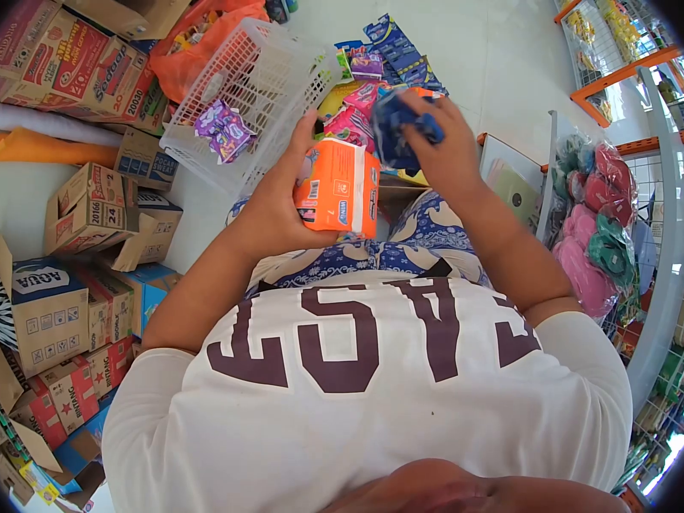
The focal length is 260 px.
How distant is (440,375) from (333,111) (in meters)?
0.77

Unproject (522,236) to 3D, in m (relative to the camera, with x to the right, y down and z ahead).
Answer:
(0.213, -0.023, 0.256)

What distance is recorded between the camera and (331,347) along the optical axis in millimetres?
166

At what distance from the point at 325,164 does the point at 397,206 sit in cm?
73.9

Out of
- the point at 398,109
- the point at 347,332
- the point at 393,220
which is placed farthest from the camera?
the point at 393,220

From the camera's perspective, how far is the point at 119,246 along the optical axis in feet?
2.36

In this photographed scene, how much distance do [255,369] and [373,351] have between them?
0.08m

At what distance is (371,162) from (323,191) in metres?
0.07

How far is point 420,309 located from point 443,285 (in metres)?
0.05

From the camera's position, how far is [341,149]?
0.24 m

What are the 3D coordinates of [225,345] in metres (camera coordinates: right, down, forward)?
(-0.083, 0.064, 0.168)

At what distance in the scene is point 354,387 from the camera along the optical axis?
15.4 centimetres

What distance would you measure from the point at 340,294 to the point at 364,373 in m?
0.08

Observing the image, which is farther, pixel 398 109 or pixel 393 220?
pixel 393 220

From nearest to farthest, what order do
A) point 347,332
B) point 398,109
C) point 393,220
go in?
point 347,332 < point 398,109 < point 393,220

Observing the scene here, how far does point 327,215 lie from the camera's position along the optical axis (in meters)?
0.24

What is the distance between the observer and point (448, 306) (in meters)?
0.19

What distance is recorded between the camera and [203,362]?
0.16 metres

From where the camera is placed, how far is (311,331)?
0.17 metres

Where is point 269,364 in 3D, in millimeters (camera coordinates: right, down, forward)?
(-47, 70, 156)

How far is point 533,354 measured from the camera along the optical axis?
0.14 m
